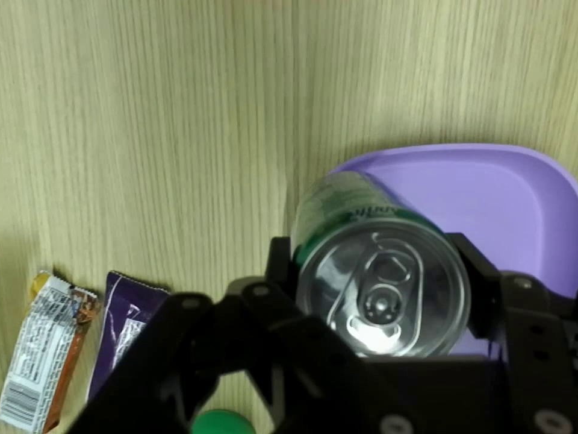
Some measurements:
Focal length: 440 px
Relative to the camera, pixel (105,137) sits at a depth of 0.285 meters.
Comparing pixel (210,80) with pixel (403,381), the nearer to the camera is pixel (403,381).
From where the picture was taken, pixel (165,313) is about 0.112 meters away.
When pixel (355,18) and pixel (393,360) are compared by camera distance, the farther is pixel (355,18).
From where the picture was taken, pixel (99,119) is about 0.281 meters away.
